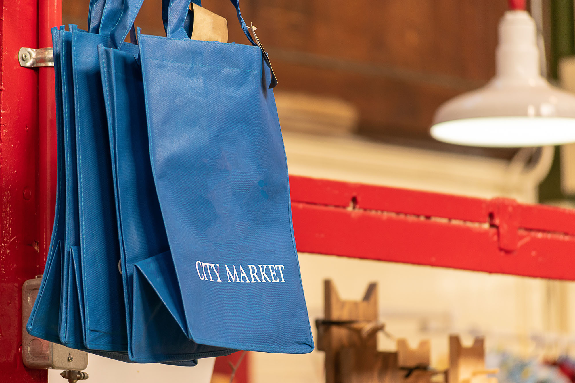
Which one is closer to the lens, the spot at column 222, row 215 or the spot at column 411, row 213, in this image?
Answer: Going with the spot at column 222, row 215.
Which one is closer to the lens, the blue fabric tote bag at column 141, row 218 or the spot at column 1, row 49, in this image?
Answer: Going with the blue fabric tote bag at column 141, row 218.
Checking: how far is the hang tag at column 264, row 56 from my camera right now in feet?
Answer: 4.3 ft, roughly.
